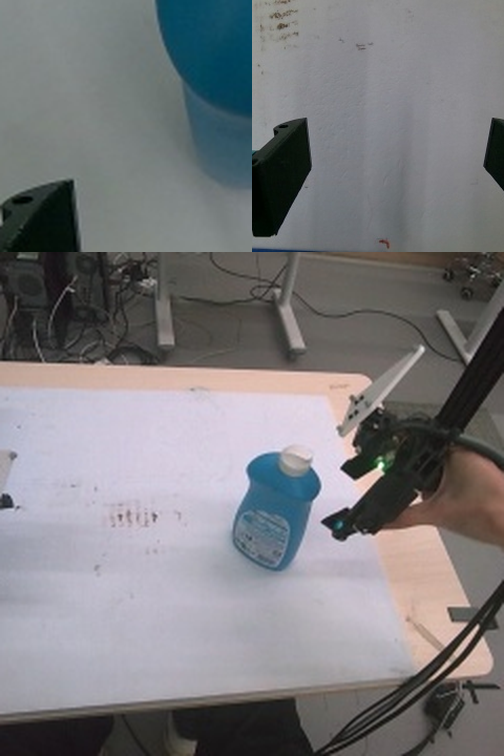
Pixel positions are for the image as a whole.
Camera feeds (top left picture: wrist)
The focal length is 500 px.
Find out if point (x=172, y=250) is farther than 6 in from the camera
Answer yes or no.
Yes
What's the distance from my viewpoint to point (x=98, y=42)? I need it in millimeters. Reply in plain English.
Relative to the camera, point (x=98, y=42) sits at a depth of 270 mm.
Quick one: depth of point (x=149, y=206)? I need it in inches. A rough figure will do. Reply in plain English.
The depth of point (x=149, y=206) is 10 in.
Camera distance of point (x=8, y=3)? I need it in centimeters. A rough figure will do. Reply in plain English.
The camera is separated from point (x=8, y=3) by 28 cm.
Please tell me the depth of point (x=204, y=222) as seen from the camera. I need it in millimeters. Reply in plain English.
Point (x=204, y=222) appears at a camera distance of 239 mm.
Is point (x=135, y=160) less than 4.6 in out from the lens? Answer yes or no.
No
